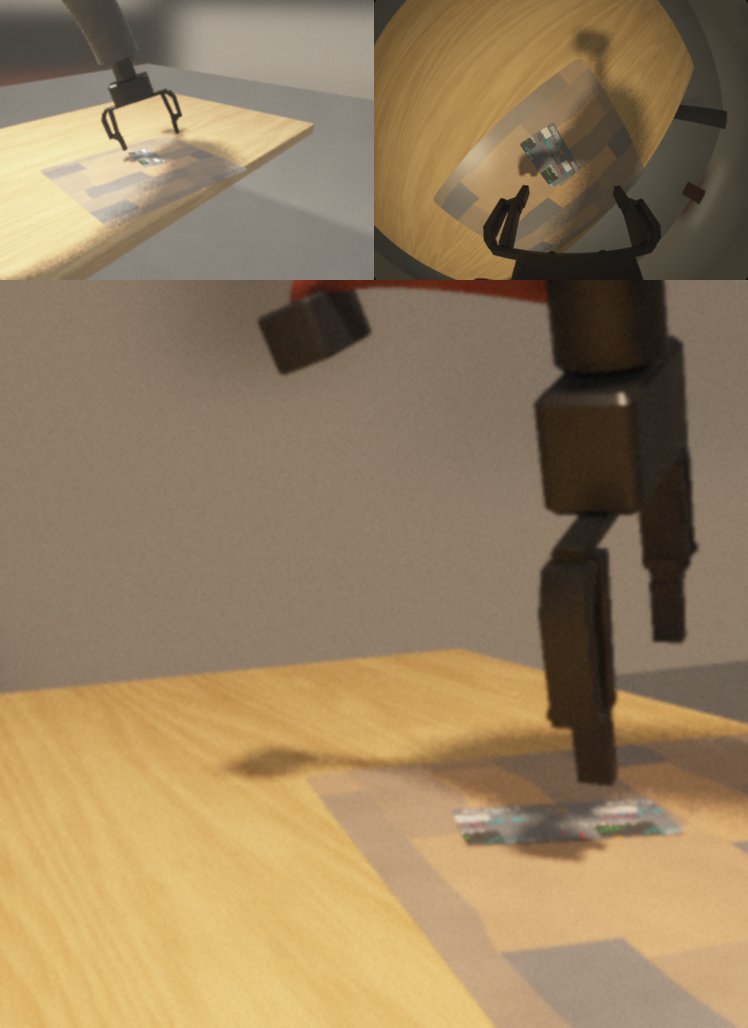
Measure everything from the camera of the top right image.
<question>Estimate the distance from the fingertips to the card near (550, 155).</question>
<answer>60 mm</answer>
